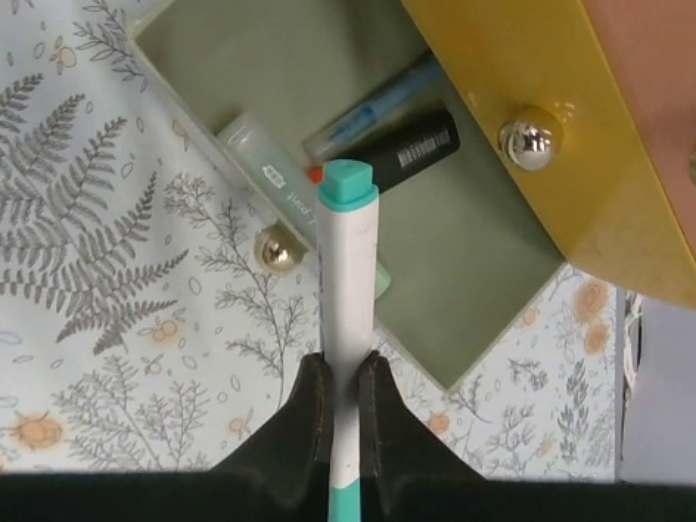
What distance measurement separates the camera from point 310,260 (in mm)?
339

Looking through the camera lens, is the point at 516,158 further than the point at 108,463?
No

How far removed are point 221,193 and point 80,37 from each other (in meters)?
0.094

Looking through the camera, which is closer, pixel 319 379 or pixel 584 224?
pixel 319 379

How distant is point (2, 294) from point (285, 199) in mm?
141

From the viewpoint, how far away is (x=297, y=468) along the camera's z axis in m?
0.074

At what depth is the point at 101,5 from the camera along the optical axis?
257 mm

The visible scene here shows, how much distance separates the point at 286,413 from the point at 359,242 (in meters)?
0.035

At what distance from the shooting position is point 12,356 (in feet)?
0.921

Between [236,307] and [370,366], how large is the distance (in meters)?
0.212

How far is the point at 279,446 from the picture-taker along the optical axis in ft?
0.275

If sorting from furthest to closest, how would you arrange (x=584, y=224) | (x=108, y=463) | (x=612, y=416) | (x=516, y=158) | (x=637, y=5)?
(x=612, y=416) > (x=108, y=463) > (x=584, y=224) > (x=516, y=158) > (x=637, y=5)

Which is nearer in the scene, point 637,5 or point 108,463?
point 637,5

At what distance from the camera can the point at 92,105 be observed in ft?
0.876

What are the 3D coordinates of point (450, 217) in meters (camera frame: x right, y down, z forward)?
(0.058, -0.024, 0.327)

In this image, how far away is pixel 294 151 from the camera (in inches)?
11.50

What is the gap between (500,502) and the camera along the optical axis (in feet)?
0.104

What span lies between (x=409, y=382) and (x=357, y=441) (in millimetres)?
288

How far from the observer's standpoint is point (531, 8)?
0.172 meters

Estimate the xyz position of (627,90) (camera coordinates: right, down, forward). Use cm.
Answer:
(8.2, -5.0, 16.9)

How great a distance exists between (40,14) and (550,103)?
8.31 inches

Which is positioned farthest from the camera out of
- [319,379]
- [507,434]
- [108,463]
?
[507,434]

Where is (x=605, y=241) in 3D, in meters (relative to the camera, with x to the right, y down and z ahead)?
(0.111, -0.008, 0.248)
